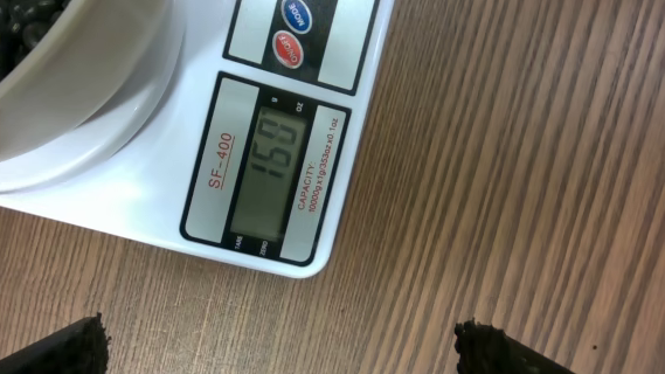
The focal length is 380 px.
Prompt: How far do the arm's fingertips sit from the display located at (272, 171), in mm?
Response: About 76 millimetres from the display located at (272, 171).

